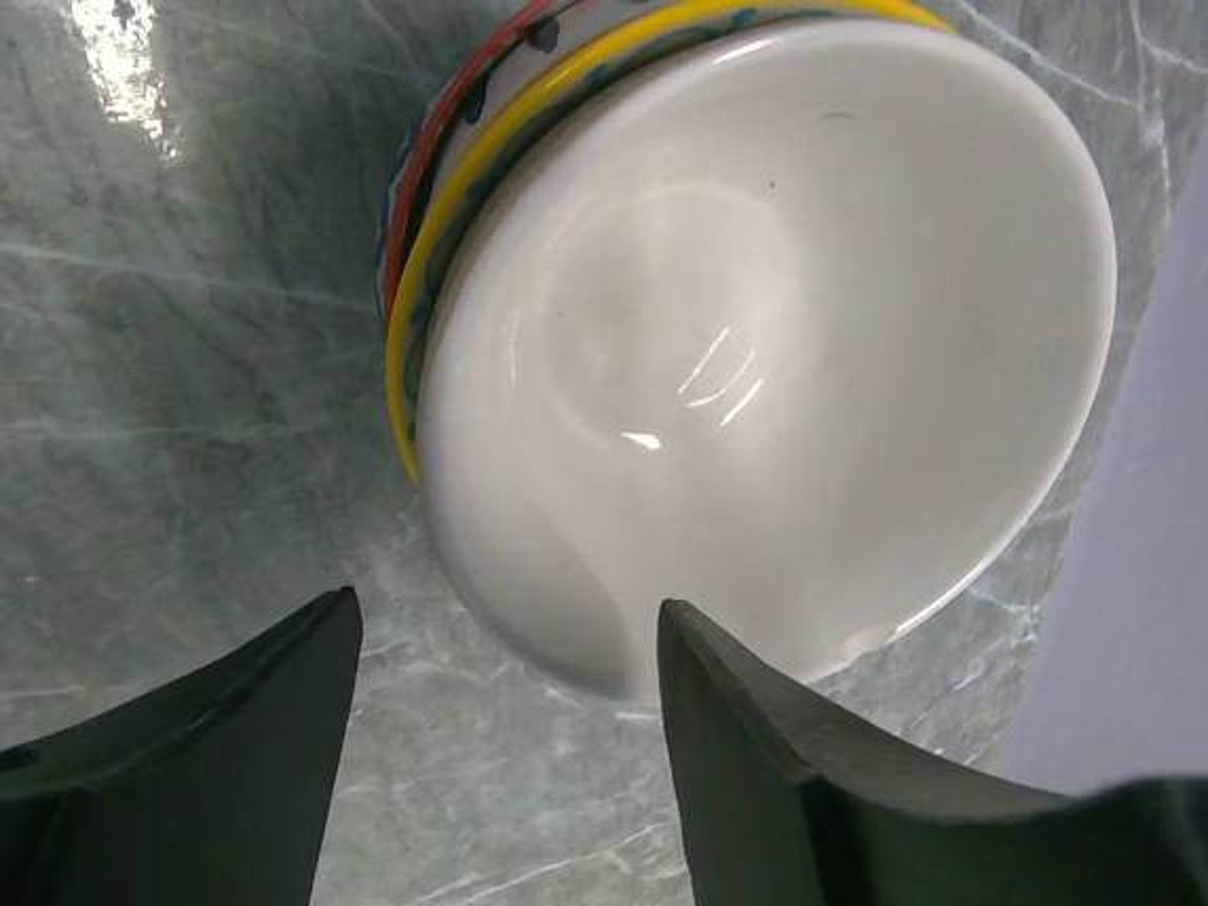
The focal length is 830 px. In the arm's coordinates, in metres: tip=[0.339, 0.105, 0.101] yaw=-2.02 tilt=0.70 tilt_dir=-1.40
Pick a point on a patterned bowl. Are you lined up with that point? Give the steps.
Patterned bowl: at (562, 68)
Spot straight below the gripper: (505, 610)
Offset right in the picture ≈ 0.007 m
Offset up in the picture ≈ 0.087 m
Picture right, in the arm's axes = (cos(yaw), sin(yaw)) = (cos(-2.02), sin(-2.02)) = (-0.434, -0.901)
Picture up, in the arm's axes = (-sin(yaw), cos(yaw)) = (0.901, -0.434)
Move = offset right × picture right + offset up × picture up = 0.007 × (-0.434, -0.901) + 0.087 × (0.901, -0.434) = (0.075, -0.044) m
New position = tip + move = (0.339, 0.105) + (0.075, -0.044) = (0.414, 0.061) m
Length of the move = √(0.075² + (-0.044)²) = 0.087 m
Lined up (within 0.02 m)? 0.087 ≥ 0.02, so no
